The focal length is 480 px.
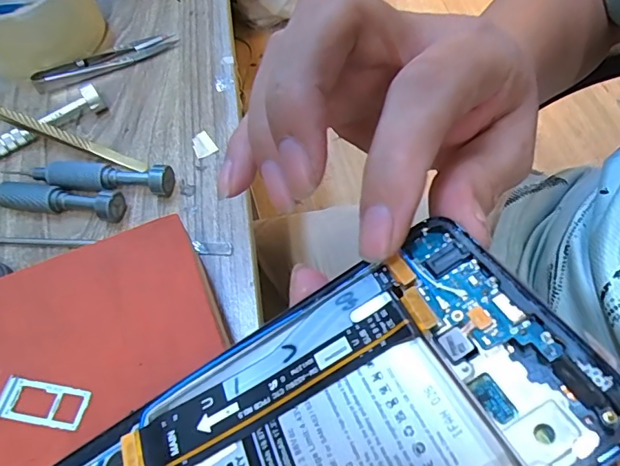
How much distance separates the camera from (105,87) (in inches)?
13.61

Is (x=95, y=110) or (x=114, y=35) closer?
(x=95, y=110)

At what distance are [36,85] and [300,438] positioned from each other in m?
0.334

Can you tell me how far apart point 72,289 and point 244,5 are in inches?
58.47

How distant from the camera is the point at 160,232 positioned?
22.6 cm

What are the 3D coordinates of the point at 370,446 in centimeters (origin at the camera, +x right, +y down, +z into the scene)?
(1.4, 4.7, 10.8)

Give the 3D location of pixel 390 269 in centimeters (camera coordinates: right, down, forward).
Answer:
(2.3, 1.0, 13.5)

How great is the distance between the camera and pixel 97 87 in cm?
34.6

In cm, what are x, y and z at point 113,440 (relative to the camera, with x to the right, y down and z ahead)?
(-5.7, 6.0, 14.1)

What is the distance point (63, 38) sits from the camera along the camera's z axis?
0.353 metres

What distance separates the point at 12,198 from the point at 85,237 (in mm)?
51

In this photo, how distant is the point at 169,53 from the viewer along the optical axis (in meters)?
0.358

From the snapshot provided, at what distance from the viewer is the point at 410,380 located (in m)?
0.113

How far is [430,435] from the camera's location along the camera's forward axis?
0.104 meters

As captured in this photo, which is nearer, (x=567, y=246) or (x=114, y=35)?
(x=567, y=246)

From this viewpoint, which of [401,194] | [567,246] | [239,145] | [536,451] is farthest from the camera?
[567,246]

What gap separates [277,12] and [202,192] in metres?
1.458

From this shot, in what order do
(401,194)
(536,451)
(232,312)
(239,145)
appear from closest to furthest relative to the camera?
(536,451) < (401,194) < (239,145) < (232,312)

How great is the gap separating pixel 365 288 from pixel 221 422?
0.171 feet

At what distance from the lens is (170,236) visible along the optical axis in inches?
8.87

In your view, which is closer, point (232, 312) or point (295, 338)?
point (295, 338)

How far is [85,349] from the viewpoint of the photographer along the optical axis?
196mm

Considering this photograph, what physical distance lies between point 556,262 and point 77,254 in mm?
281
